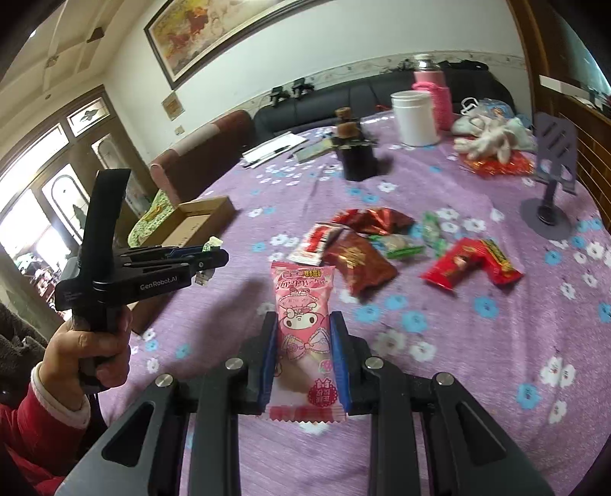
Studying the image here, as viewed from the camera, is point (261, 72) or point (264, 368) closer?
point (264, 368)

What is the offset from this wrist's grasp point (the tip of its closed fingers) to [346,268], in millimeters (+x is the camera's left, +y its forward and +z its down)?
(-38, 89, -26)

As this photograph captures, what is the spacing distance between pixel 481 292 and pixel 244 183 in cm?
54.3

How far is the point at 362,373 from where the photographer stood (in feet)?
0.236

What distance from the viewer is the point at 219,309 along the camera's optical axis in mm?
263

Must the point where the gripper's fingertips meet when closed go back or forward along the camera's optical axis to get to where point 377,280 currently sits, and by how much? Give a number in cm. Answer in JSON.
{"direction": "forward", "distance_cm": 7.6}

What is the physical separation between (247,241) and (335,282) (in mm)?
174

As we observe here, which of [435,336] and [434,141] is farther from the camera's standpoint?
[434,141]

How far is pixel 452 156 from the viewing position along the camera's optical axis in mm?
316

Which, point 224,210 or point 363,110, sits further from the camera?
point 363,110

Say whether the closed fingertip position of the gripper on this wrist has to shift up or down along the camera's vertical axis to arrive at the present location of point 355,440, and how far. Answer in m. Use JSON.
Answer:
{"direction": "down", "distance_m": 0.087}

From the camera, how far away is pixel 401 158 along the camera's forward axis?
0.337 metres

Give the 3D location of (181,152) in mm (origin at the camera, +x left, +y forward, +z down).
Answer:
(813, 1298, -691)

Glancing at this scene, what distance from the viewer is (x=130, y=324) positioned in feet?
0.550

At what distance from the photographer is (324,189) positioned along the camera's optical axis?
0.370 meters

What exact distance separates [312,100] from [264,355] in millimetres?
1657

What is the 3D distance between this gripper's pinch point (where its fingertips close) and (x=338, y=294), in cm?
9.6

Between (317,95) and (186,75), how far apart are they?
1474 millimetres

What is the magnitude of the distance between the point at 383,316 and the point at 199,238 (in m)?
0.323

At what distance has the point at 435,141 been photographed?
370 millimetres

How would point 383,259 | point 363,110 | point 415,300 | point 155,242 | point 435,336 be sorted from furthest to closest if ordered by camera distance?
1. point 363,110
2. point 155,242
3. point 383,259
4. point 415,300
5. point 435,336

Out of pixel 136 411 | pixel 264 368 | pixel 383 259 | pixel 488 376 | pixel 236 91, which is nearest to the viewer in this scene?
pixel 136 411

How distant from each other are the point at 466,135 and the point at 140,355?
66.8 centimetres

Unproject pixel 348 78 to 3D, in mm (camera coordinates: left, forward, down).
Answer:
(-313, 1291, -1269)

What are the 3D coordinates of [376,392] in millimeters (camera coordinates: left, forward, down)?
(-23, 63, 43)

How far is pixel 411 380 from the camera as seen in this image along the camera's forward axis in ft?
0.218

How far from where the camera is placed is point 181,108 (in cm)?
194.3
